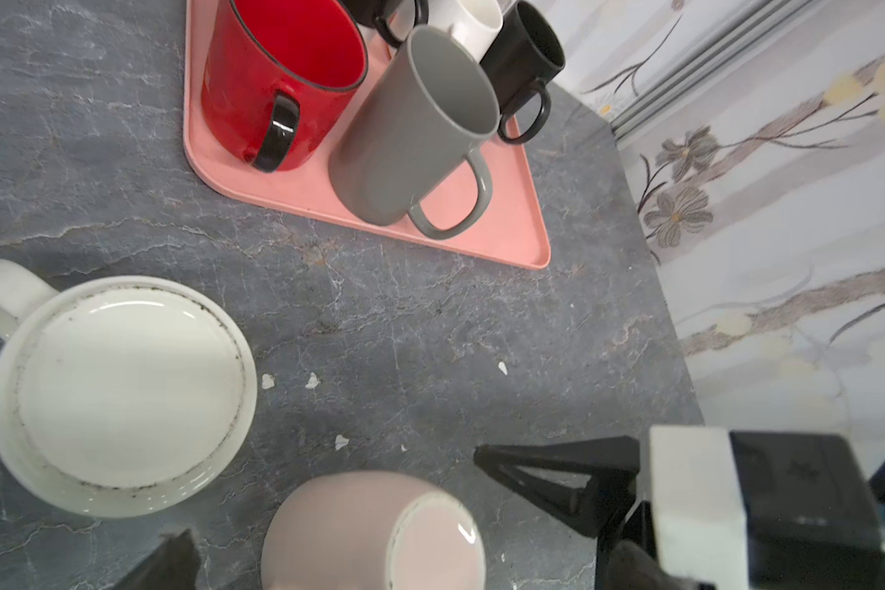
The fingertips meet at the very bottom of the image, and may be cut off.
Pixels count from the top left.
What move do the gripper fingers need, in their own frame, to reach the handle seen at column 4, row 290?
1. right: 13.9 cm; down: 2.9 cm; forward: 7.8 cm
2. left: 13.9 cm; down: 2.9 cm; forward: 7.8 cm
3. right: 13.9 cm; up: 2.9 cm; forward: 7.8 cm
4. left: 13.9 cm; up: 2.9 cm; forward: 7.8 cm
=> 4. left: 13.9 cm; up: 2.9 cm; forward: 7.8 cm
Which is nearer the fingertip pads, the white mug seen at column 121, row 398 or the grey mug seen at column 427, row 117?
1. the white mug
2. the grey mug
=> 1. the white mug
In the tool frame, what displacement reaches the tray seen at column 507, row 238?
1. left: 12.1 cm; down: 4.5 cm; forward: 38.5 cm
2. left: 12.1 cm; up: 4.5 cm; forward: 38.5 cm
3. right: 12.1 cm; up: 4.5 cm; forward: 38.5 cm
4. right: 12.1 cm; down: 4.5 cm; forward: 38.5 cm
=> 4. right: 12.1 cm; down: 4.5 cm; forward: 38.5 cm
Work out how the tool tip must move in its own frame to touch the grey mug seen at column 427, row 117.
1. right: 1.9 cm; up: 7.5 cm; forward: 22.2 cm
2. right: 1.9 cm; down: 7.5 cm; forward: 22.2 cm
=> 1. right: 1.9 cm; up: 7.5 cm; forward: 22.2 cm
